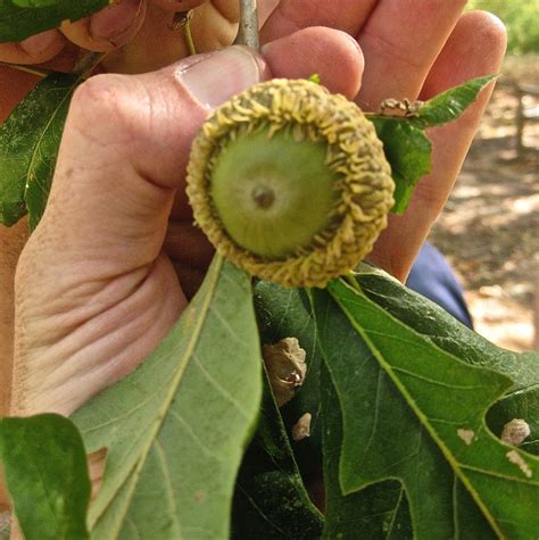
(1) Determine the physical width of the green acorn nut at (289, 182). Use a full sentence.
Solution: The true width of the green acorn nut at (289, 182) is 3.7 centimeters.
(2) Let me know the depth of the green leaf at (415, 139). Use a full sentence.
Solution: The distance from the camera to the green leaf at (415, 139) is 23.8 centimeters.
